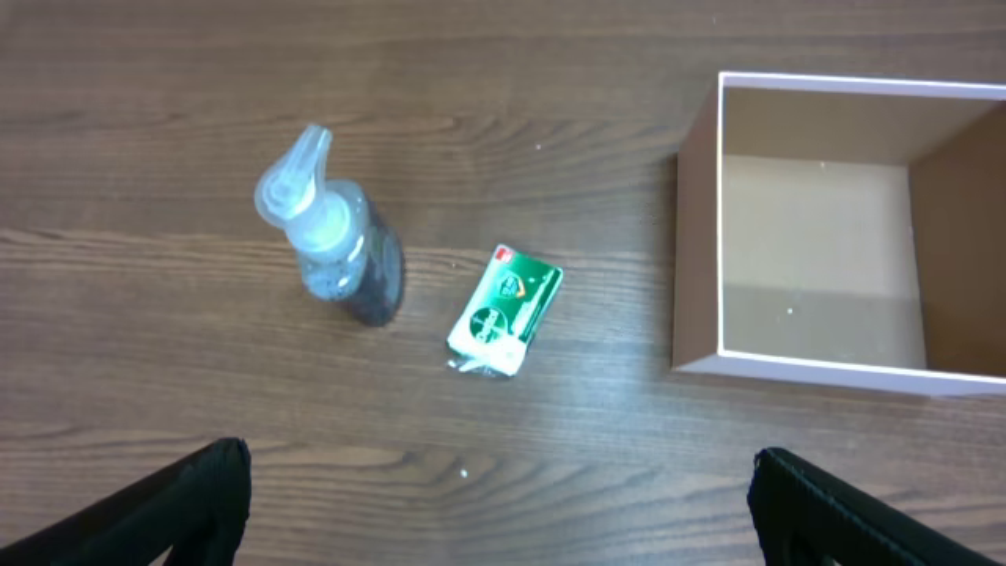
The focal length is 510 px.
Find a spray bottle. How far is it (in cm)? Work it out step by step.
Position in the image: (340, 244)
Edges: (297, 257), (374, 208)
Apparent span = sqrt((374 - 297)^2 + (257 - 208)^2) = 91 px
Real span: about 5.9 cm
Distance = focal length * real span / apparent span = 510 * 5.9 / 91 = 33.1 cm
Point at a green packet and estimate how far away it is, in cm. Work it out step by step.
Position in the image: (503, 308)
Edges: (475, 369), (530, 256)
Apparent span = sqrt((530 - 475)^2 + (369 - 256)^2) = 126 px
Real span: about 9.4 cm
Distance = focal length * real span / apparent span = 510 * 9.4 / 126 = 38.0 cm
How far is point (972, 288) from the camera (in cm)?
34.0
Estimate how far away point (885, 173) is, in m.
0.413
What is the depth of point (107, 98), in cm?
48.5
